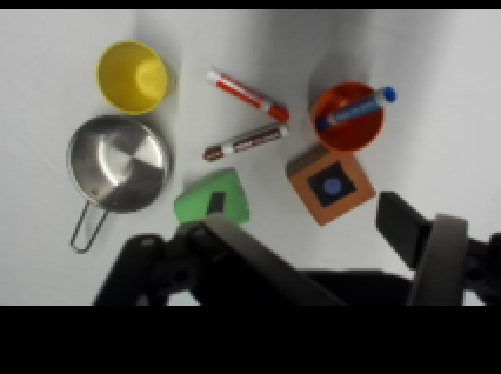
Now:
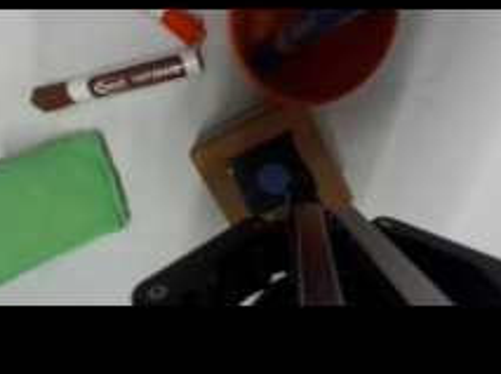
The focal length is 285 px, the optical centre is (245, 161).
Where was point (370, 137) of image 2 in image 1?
[383, 159]
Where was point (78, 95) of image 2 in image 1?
[226, 151]
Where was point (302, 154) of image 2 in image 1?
[346, 172]
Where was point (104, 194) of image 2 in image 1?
[239, 202]
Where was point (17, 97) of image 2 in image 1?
[192, 155]
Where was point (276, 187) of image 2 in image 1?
[333, 190]
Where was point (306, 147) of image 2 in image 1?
[348, 168]
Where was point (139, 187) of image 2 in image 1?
[254, 197]
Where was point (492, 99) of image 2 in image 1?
[452, 131]
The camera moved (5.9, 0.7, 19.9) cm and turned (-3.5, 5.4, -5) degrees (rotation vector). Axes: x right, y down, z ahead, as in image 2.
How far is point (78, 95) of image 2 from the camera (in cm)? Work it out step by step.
In image 1: (226, 151)
Lens distortion: small
Corrected for the turn = (226, 151) rotated by (3.5, -5.4, 5) degrees = (200, 130)
Parallax in x = 200 − 78 = 122 px
Pixels from centre = 200 − 245 = -45 px
Depth = (focal length × move right − pixels from centre × move ahead) ÷ parallax = (285 × 5.9 − (-45) × 19.9) ÷ 122 = (1681.5 − (-895.5)) ÷ 122 = 2577 ÷ 122 = 21.1 cm
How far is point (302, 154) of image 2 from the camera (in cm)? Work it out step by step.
In image 1: (346, 172)
Lens distortion: small
Corrected for the turn = (346, 172) rotated by (3.5, -5.4, 5) degrees = (316, 162)
Parallax in x = 316 − 302 = 14 px
Pixels from centre = 316 − 245 = 71 px
Depth = (focal length × move right − pixels from centre × move ahead) ÷ parallax = (285 × 5.9 − 71 × 19.9) ÷ 14 = (1681.5 − 1412.9) ÷ 14 = 268.6 ÷ 14 = 19.2 cm
